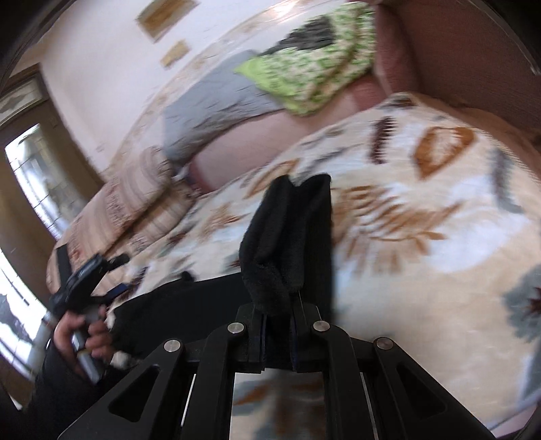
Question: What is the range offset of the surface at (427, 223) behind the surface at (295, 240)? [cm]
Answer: 2.3 cm

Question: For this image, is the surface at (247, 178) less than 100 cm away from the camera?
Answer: Yes

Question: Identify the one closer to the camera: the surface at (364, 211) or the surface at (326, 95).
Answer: The surface at (364, 211)

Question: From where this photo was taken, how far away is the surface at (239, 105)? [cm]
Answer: 60.4 cm

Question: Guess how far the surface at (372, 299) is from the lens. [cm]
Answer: 14.6 cm

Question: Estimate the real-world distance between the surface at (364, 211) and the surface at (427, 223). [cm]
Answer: 7.7 cm

